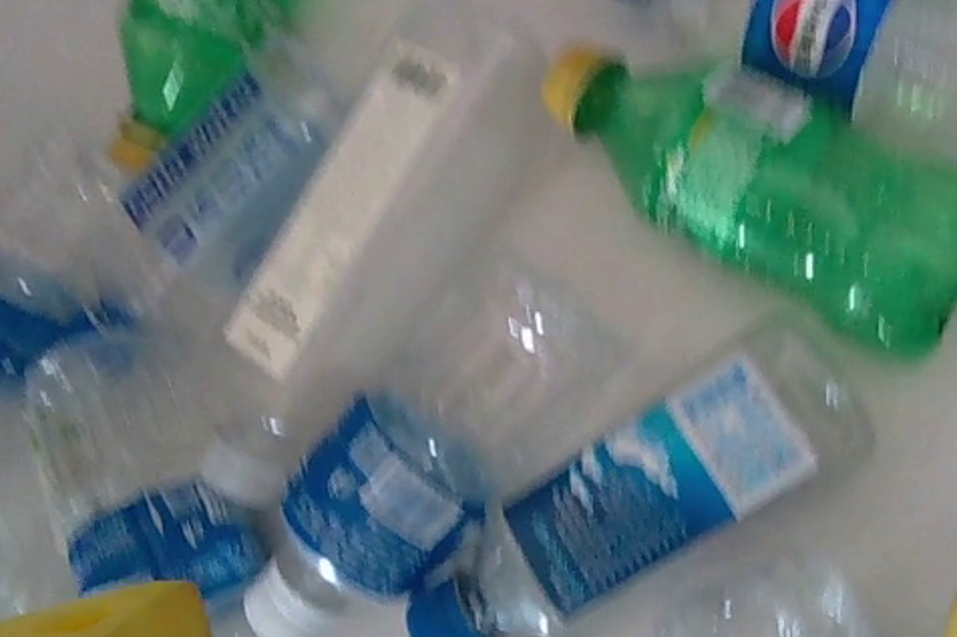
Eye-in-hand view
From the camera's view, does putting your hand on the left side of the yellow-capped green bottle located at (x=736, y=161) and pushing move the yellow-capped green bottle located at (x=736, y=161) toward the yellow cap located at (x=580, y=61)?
no

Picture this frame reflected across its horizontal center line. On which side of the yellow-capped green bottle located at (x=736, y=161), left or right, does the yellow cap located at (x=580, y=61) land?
left

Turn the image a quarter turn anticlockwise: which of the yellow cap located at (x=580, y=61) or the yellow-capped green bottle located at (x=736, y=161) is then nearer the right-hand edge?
the yellow-capped green bottle

